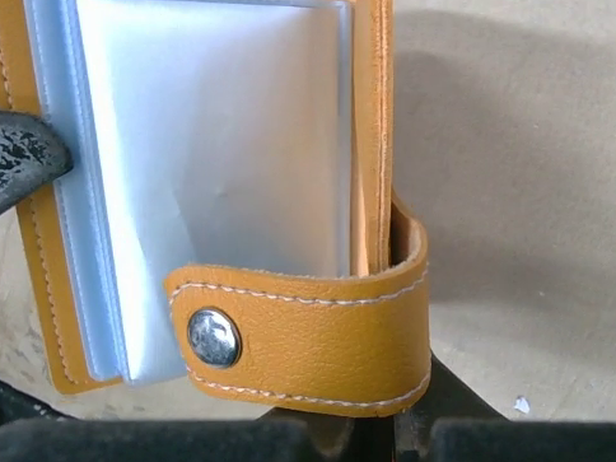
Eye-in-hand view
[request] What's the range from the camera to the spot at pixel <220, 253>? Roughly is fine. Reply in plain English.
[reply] Estimated at 14 centimetres.
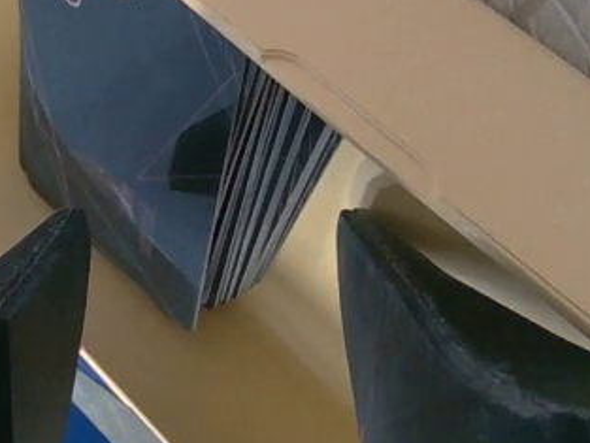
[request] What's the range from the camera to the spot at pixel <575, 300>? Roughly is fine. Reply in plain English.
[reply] Estimated at 9 centimetres.
